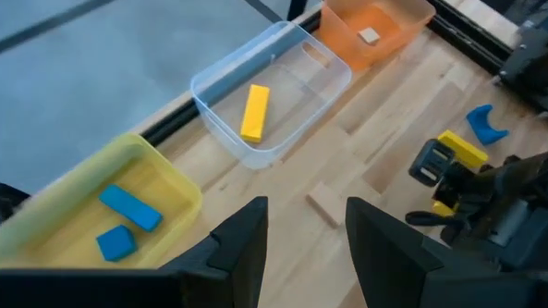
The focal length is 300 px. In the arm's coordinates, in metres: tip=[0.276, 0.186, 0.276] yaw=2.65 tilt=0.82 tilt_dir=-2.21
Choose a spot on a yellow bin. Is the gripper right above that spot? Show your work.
Yellow bin: pixel (163, 176)
Where the gripper would land: (259, 279)
Gap right in the picture ≈ -0.133 m
Gap up in the picture ≈ 0.125 m
Picture right, in the arm's axes = (cos(yaw), sin(yaw)) = (cos(2.65), sin(2.65)) = (-0.882, 0.472)
Picture up, in the arm's axes = (-sin(yaw), cos(yaw)) = (-0.472, -0.882)
Move = gap right × picture right + gap up × picture up = -0.133 × (-0.882, 0.472) + 0.125 × (-0.472, -0.882) = (0.058, -0.173) m
Target = tip + move = (0.276, 0.186) + (0.058, -0.173) = (0.334, 0.013) m
Distance to move = √(0.058² + (-0.173)²) = 0.182 m
Lined up (within 0.02 m)? 0.182 ≥ 0.02, so no
